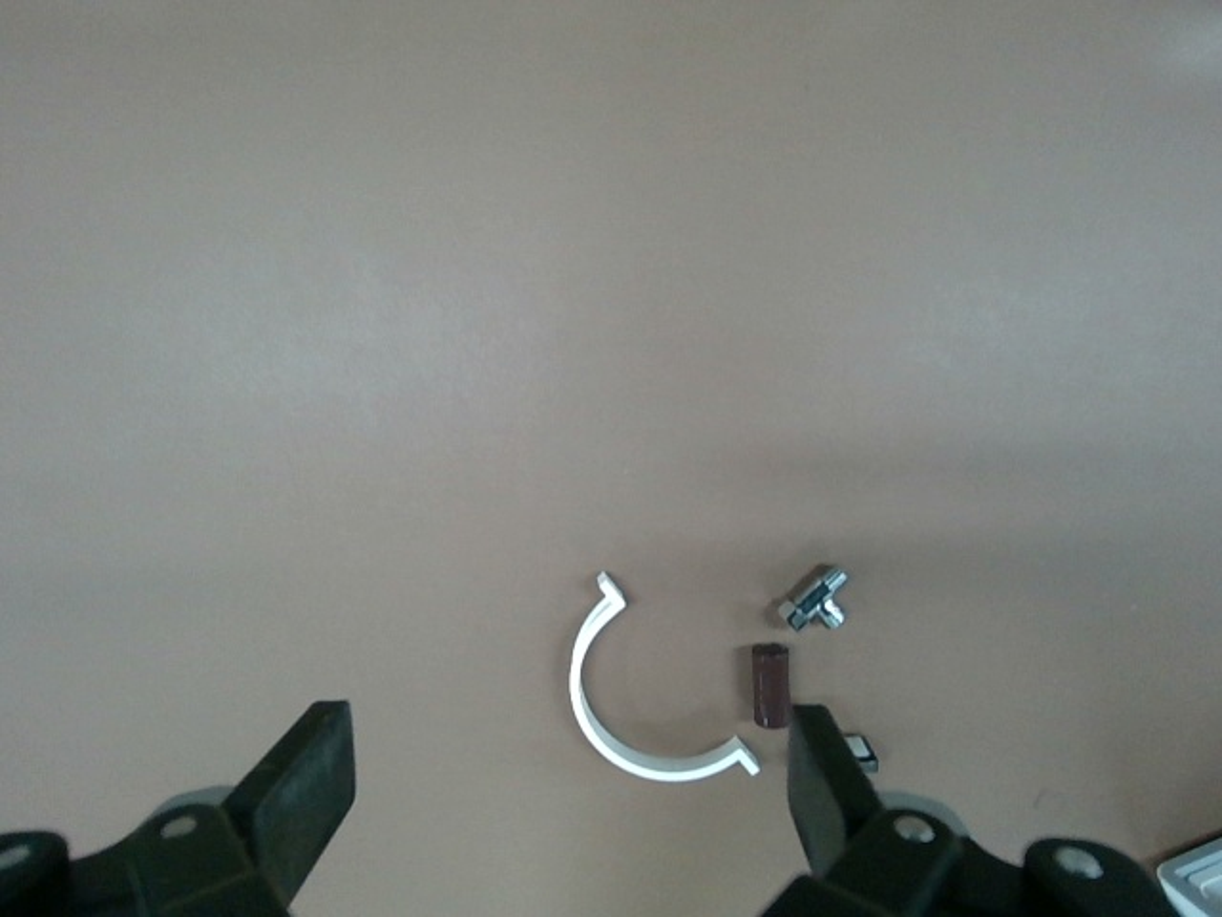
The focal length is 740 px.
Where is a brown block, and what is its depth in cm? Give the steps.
Location: (768, 684)
Opposite edges: (768, 644), (772, 728)
Apparent span = √((772 − 768)² + (728 − 644)²) = 84 px
Physical span ≈ 6.6 cm
Depth = focal length × physical span ÷ apparent span = 740 × 6.6 ÷ 84 = 58.1 cm
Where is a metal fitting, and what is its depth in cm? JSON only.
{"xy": [818, 600], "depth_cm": 57.3}
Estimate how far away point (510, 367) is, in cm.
57.4
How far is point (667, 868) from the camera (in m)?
0.615
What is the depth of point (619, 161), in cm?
55.9
